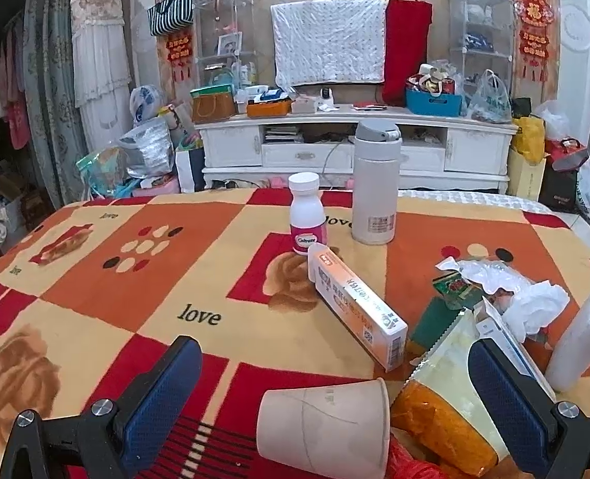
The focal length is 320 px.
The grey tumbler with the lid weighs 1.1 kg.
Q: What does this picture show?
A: It shows a robot gripper facing a cluttered table with a colourful cloth in a lived-in room.
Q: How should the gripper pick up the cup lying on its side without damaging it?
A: Close the fingers gently around its sides, since a thin cup can crush easily.
Q: does the yellow snack pouch at (449, 392) sit closer to the lens than the patterned tablecloth at (80, 289) does
(yes/no)
A: Yes.
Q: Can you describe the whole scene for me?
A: A table with a red, orange and cream patterned cloth holds a cup on its side, a small carton, a white bottle, a grey tumbler, a shiny packet and crumpled tissue. Behind it is a white cabinet with bags, boxes and other household items on and around it. Two dark gripper fingers reach in from the bottom of the view.
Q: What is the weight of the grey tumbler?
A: 1.1 kg
Q: How far is the point at (312, 176) from where the picture was taken? Give it in centimetres. No need to be exact. Don't use digits.
A: Forty-two centimetres.
